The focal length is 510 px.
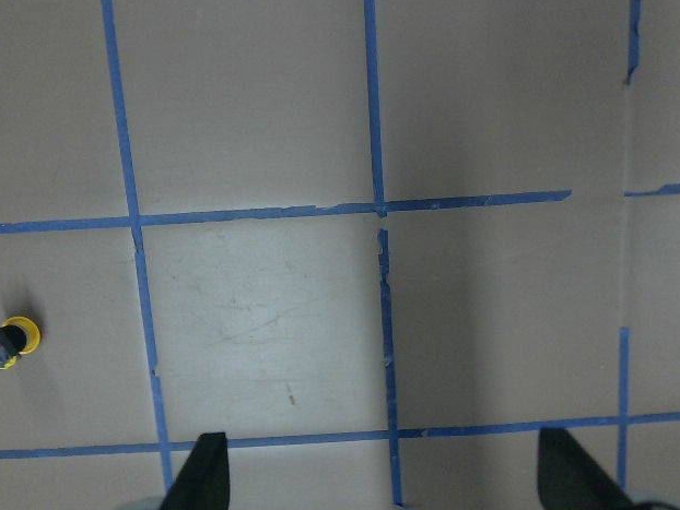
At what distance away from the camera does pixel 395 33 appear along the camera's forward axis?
442mm

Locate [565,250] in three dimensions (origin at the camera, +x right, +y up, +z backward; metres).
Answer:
(0.216, 0.004, -0.484)

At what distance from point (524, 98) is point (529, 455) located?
361 millimetres

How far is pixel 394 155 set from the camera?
46.3cm

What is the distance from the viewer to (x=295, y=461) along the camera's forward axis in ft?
1.717

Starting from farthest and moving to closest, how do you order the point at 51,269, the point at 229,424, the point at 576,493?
the point at 229,424, the point at 51,269, the point at 576,493

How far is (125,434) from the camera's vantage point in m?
0.514

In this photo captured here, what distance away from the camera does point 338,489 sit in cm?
53.1

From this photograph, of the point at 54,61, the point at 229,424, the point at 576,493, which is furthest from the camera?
the point at 229,424

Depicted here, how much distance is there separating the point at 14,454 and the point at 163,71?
414 millimetres

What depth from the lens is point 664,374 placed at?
513mm

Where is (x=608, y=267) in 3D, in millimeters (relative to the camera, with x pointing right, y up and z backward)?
(260, -12, -488)

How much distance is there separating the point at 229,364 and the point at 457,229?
0.258 metres

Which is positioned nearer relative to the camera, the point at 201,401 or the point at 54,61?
the point at 54,61

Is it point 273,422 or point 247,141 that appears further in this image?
point 273,422

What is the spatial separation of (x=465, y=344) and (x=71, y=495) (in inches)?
17.19

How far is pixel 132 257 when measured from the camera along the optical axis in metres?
0.478

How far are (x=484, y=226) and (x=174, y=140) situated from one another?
297 millimetres

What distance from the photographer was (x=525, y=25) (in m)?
0.443

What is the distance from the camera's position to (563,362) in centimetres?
50.7

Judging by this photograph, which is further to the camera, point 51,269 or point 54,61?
point 51,269

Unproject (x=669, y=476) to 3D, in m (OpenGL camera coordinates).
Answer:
(0.354, -0.238, -0.538)

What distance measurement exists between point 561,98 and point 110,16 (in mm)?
403
